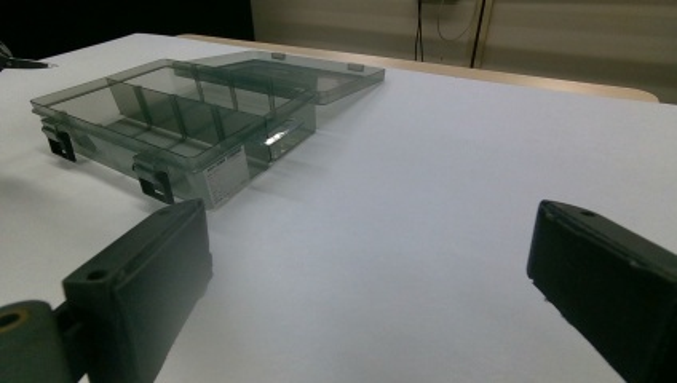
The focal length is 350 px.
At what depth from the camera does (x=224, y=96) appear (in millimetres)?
347

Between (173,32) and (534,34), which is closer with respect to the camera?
(173,32)

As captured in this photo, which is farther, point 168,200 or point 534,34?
point 534,34

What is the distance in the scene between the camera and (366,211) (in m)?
0.219

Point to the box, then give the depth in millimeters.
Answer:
(227,171), 220 millimeters

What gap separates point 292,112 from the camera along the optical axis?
262 mm

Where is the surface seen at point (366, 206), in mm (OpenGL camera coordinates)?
(18, -10, -223)

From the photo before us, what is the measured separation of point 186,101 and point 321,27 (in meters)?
1.451

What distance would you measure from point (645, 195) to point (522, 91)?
17.4 centimetres

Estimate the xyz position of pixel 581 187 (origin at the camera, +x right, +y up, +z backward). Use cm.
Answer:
(16.2, 0.2, -22.8)

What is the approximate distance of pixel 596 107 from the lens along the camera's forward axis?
32.1 cm

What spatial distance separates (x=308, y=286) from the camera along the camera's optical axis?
0.175 metres

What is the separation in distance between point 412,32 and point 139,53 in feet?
3.857

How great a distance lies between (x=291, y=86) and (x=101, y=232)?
0.176m

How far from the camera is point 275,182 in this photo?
24.7cm

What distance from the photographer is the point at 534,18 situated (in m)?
1.265

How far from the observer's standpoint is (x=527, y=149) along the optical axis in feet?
0.883

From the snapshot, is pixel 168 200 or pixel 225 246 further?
pixel 168 200
